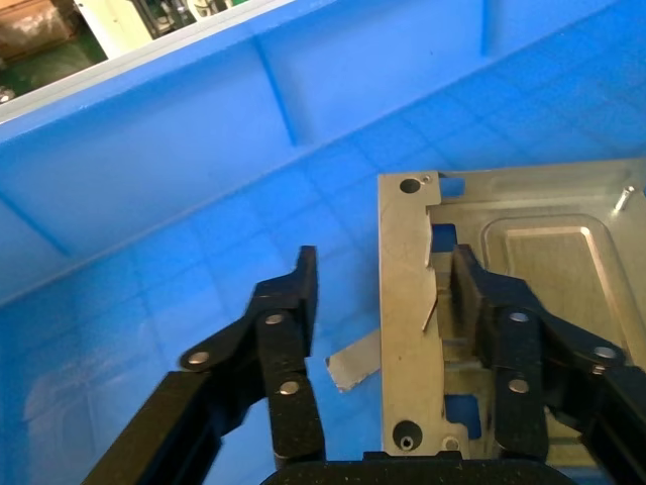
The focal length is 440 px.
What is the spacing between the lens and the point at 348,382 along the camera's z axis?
0.609ft

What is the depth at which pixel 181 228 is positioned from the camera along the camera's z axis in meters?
0.270

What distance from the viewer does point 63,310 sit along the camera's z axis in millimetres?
252

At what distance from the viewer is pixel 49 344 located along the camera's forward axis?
0.787 feet

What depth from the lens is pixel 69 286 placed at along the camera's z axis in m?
0.261

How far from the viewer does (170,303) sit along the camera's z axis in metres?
0.239

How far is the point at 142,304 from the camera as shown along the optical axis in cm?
24.3

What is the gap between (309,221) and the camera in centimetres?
25.2
